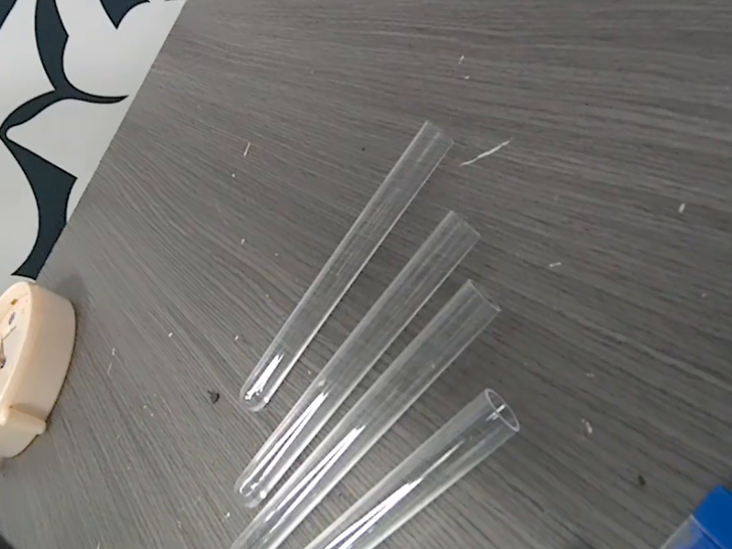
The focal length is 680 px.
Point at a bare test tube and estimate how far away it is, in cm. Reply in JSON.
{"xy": [447, 243], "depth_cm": 28.0}
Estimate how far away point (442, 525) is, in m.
0.234
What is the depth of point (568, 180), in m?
0.251
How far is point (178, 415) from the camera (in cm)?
38.6
